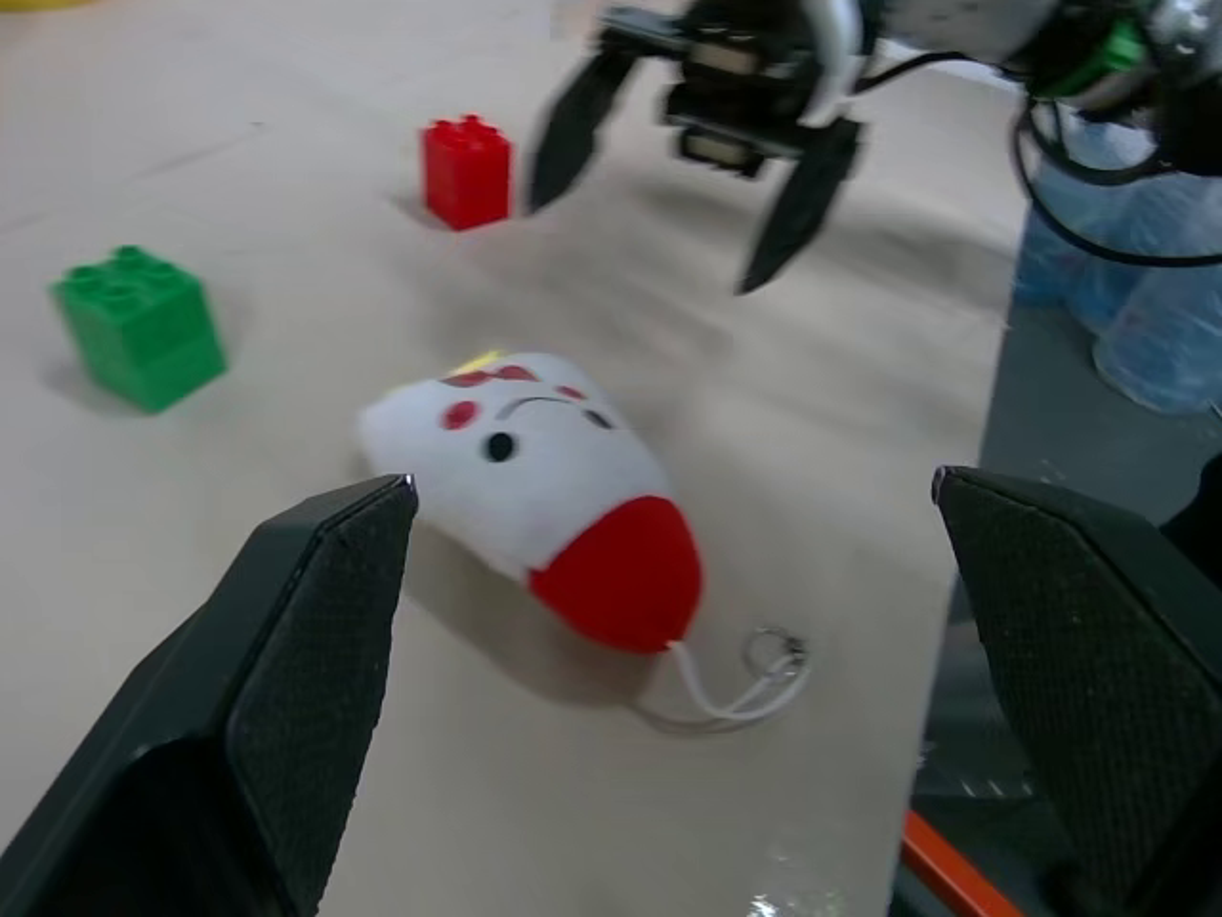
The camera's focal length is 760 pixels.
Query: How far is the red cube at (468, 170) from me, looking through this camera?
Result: Maybe 33 centimeters.
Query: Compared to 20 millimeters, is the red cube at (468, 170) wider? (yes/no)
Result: yes
